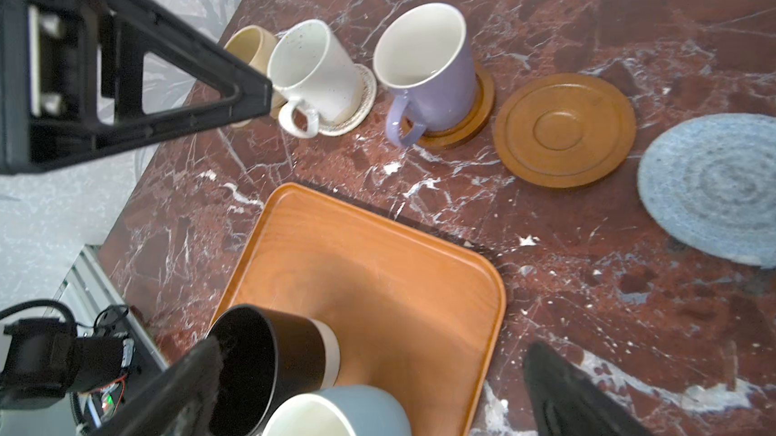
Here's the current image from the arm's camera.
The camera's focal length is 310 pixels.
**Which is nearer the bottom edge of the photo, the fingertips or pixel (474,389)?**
pixel (474,389)

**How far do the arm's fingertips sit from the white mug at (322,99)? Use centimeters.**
29.8

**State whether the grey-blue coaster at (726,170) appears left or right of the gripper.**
right

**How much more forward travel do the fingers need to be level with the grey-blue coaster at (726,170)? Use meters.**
0.134

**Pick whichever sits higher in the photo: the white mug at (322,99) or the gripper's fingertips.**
the white mug at (322,99)

